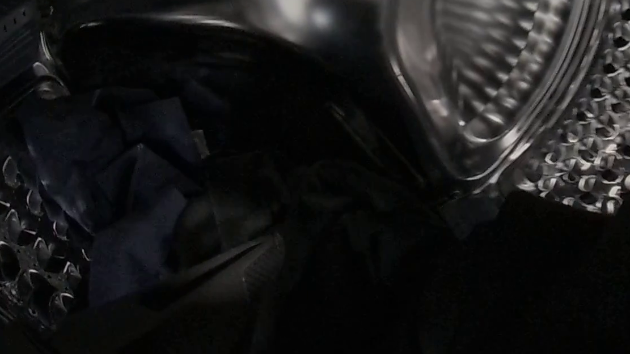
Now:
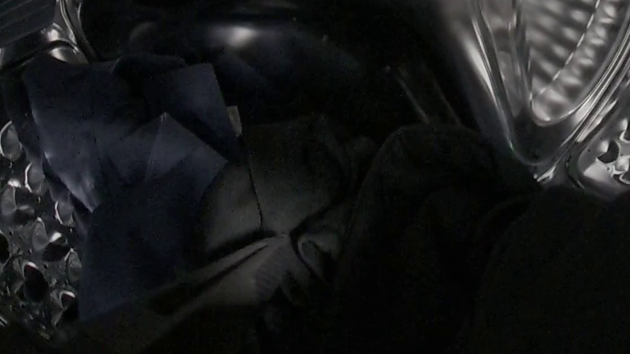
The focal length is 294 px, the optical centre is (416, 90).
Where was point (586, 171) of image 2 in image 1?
[521, 187]
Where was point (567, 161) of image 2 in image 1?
[500, 177]
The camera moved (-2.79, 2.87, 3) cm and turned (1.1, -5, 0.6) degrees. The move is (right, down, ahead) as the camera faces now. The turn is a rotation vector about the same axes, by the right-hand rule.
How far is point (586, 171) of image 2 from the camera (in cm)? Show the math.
In image 1: (521, 187)
Lens distortion: too large to triangulate
Depth by eye: about 23.9 cm
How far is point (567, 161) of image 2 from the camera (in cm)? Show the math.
In image 1: (500, 177)
Lens distortion: too large to triangulate
Depth by eye: about 24.9 cm
